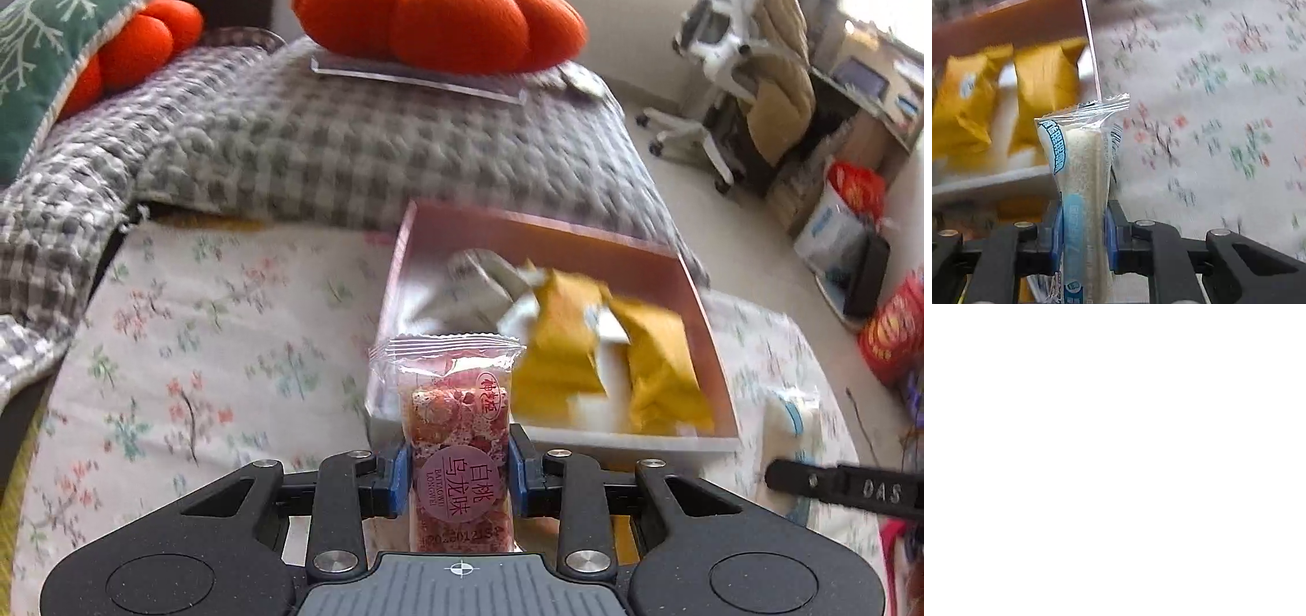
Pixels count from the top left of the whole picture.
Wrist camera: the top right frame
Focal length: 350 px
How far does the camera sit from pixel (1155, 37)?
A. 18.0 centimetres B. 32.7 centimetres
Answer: B. 32.7 centimetres
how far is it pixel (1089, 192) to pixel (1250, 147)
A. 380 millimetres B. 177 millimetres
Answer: B. 177 millimetres
